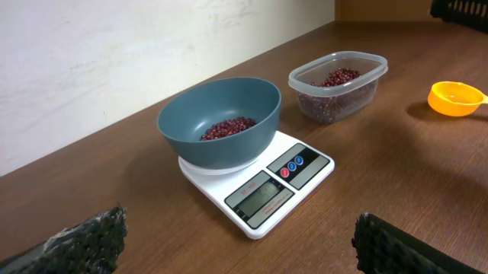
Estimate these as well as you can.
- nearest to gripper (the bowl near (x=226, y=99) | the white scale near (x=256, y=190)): the white scale
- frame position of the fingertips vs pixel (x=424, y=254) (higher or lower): higher
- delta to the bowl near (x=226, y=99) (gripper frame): 31 mm to the left, 51 mm down, 325 mm forward
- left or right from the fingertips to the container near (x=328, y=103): right
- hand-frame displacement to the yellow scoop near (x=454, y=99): 326 mm to the right, 42 mm down, 297 mm forward
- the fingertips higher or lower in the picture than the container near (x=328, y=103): lower
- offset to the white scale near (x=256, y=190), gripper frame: 15 mm to the right, 122 mm down, 175 mm forward
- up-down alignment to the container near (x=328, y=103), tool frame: 52 mm down
